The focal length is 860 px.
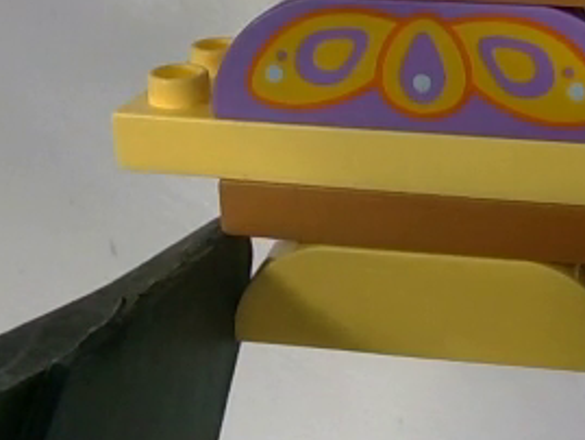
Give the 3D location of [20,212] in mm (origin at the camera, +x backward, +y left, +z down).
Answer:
(-289, 83, -3)

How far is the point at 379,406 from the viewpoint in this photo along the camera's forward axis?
25.1cm

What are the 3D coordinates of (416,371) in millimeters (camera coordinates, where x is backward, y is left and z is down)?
(-244, -35, 43)

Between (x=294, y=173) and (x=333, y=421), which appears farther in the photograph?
(x=333, y=421)

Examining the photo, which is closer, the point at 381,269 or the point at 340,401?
the point at 381,269

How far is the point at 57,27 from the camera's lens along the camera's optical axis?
0.271 metres

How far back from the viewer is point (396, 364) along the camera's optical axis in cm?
24.6

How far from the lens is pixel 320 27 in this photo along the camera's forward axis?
0.113 meters

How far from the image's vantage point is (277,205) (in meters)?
0.127

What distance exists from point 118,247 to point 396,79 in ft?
0.590

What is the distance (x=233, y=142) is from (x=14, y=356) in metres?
0.041

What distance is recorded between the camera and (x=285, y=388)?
0.262m

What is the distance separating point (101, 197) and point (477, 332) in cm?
17.3

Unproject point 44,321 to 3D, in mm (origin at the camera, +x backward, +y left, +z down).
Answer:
(-108, 28, 11)

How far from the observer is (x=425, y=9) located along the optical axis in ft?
0.351

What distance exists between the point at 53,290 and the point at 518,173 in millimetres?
207

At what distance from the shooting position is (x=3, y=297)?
298mm

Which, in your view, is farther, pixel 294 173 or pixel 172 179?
pixel 172 179

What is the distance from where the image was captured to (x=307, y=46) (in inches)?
4.49

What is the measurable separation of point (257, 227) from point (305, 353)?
0.439 feet
